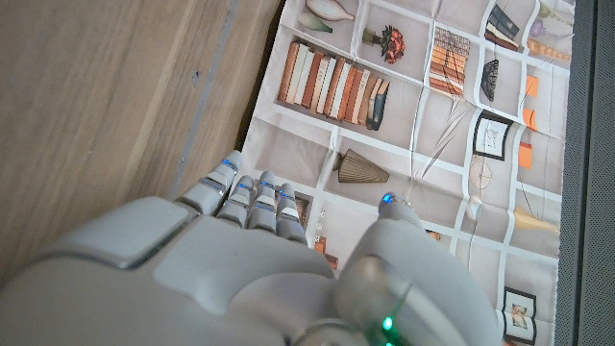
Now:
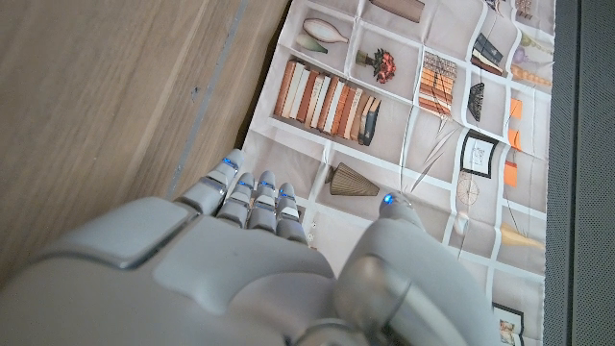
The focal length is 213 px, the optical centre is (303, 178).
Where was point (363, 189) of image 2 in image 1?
[372, 176]
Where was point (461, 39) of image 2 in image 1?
[475, 12]
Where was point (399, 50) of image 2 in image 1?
[408, 27]
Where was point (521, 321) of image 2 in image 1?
[533, 304]
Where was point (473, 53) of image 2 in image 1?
[487, 27]
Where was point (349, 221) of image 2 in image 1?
[358, 209]
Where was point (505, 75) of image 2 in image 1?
[521, 50]
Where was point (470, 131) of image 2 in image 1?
[483, 111]
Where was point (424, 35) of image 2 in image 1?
[435, 9]
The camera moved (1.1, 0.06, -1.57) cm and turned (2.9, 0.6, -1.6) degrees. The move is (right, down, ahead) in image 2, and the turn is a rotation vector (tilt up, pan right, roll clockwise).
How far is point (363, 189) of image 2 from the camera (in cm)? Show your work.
Match in image 1: (372, 176)
Lens distortion: small
With the camera's turn undone = (372, 176) rotated by (-2.9, -0.6, 1.6) degrees = (369, 189)
Parallax in x = 369 - 363 = 6 px, too small to triangulate
Depth ~ 51.6 cm
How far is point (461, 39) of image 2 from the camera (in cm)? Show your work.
Match in image 1: (475, 12)
Lens distortion: small, but non-square pixels can throw off triangulation
Depth ~ 63.6 cm
